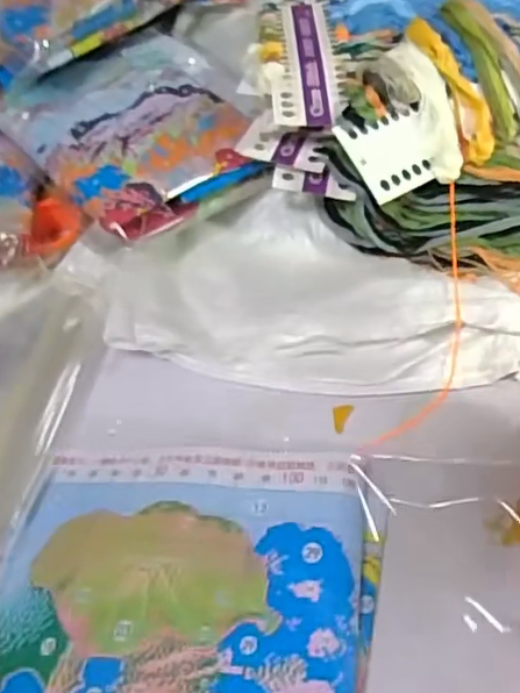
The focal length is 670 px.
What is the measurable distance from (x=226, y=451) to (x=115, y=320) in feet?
0.598

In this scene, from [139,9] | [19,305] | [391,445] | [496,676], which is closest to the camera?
[496,676]

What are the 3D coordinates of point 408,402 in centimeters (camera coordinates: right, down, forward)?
(13.8, 5.2, 61.1)

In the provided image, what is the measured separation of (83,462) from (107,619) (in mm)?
151

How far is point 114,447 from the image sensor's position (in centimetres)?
62.3

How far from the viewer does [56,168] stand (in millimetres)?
713

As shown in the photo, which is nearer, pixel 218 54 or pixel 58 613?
pixel 58 613

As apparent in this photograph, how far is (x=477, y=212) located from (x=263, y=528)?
37.0 centimetres

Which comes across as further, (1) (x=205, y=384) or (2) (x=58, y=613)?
(1) (x=205, y=384)

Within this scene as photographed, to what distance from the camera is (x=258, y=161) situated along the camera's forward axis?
687mm

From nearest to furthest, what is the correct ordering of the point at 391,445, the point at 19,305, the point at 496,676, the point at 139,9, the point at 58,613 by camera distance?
the point at 496,676, the point at 58,613, the point at 391,445, the point at 19,305, the point at 139,9

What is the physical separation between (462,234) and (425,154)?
0.089 m

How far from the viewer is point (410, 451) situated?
0.591 metres

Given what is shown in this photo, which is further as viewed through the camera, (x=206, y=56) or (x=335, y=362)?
(x=206, y=56)

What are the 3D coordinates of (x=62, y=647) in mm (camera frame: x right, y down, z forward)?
(-144, 222, 519)

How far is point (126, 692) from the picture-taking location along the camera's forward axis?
483 mm

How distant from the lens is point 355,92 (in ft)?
2.117

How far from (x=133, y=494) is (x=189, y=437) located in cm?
7.4

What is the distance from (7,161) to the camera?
2.565 feet

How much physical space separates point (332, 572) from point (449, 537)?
11.3 cm

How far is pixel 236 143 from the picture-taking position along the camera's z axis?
70.2 centimetres

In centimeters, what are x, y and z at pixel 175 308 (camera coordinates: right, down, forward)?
(-8.3, -3.8, 68.1)

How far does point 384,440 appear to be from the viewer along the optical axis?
59.8 centimetres
